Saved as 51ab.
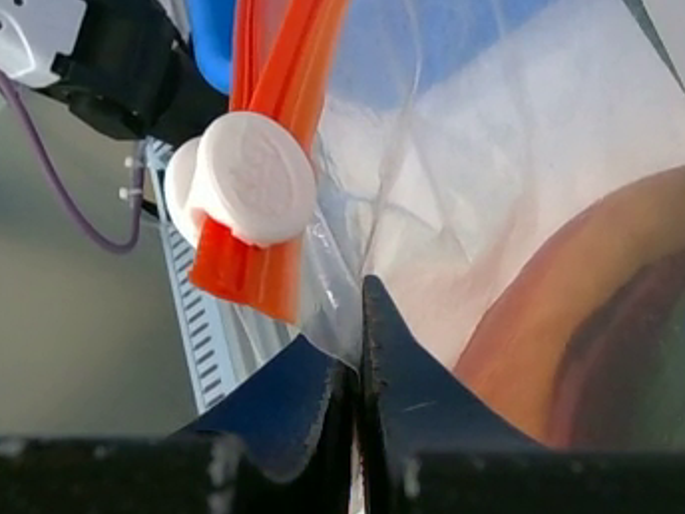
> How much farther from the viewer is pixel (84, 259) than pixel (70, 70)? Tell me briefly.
Roughly 0.21 meters.
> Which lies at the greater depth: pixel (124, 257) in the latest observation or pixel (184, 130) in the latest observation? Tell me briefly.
I think pixel (124, 257) in the latest observation.
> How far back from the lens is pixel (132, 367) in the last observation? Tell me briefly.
0.61 meters from the camera.
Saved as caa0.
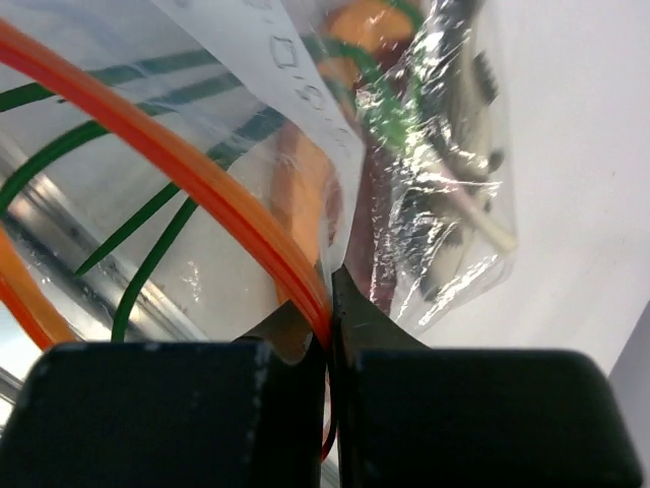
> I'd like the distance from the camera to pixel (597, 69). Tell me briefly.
Somewhere near 0.46 meters.
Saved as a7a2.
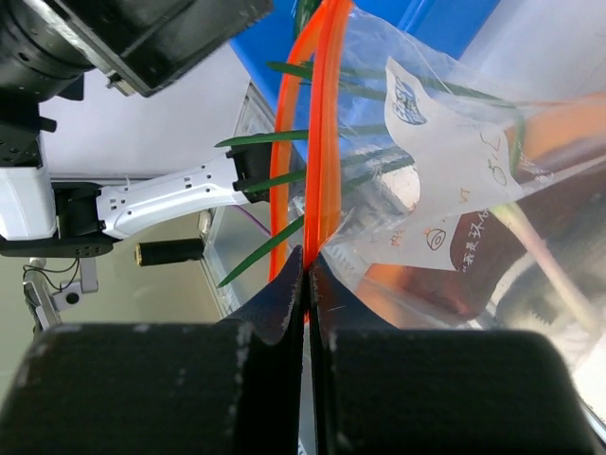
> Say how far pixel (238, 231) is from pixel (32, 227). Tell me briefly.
roughly 0.48 meters
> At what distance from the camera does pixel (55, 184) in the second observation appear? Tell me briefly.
The depth is 0.18 meters.
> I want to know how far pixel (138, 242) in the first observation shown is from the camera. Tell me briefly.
Pixel (138, 242) in the first observation shown sits about 0.64 meters away.
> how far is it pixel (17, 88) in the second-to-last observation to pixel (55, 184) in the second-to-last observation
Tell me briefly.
My estimate is 0.04 meters.
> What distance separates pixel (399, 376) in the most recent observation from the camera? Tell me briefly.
That's 0.04 meters.
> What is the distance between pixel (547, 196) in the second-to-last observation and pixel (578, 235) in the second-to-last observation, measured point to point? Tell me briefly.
Looks like 0.09 meters.
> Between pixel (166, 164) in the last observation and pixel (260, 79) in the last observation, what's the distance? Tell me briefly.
~0.40 meters
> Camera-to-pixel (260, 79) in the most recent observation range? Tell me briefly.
Approximately 0.51 meters.
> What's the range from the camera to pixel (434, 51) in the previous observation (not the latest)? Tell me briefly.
It's roughly 0.30 meters from the lens.
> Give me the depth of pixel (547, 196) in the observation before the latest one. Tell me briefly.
About 0.42 meters.
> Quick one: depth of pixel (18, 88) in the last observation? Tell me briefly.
Its depth is about 0.26 meters.
